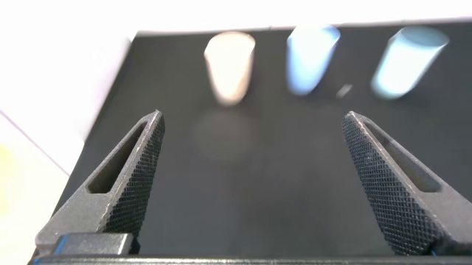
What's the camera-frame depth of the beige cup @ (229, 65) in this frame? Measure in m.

0.387

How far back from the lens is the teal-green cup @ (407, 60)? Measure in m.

0.393

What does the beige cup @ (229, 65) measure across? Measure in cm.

7.9

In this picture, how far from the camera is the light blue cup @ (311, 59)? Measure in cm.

40.6

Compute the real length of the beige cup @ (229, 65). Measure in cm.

13.1

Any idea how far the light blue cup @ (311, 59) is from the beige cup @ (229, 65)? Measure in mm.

142

